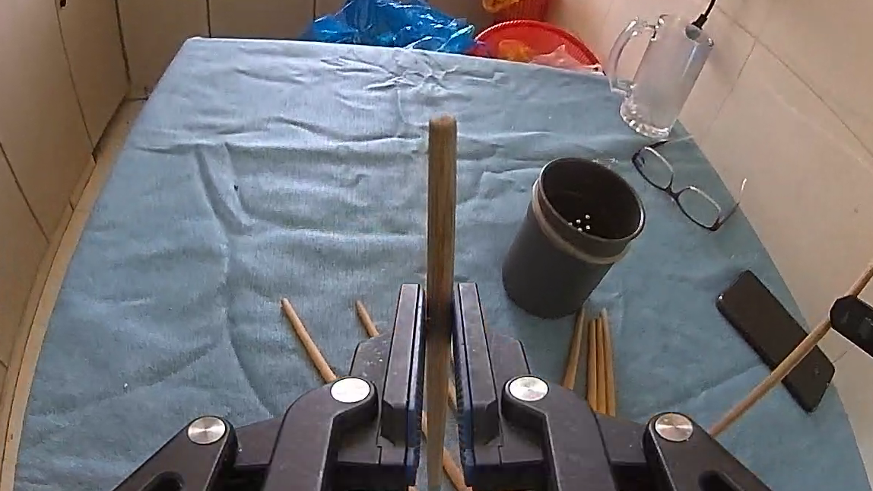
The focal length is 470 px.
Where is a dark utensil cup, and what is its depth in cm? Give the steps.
Position in the image: (571, 192)
Endpoints: (516, 305), (612, 171)
Apparent size = √((612 - 516)² + (305 - 171)²) = 165 px
Real size ≈ 12.5 cm
Depth = focal length × real size / apparent size = 470 × 12.5 / 165 = 35.6 cm
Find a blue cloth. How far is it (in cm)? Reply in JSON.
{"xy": [271, 168], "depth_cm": 40.9}
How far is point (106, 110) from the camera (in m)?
1.304
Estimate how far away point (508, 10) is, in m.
1.280
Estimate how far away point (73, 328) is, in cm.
24.6
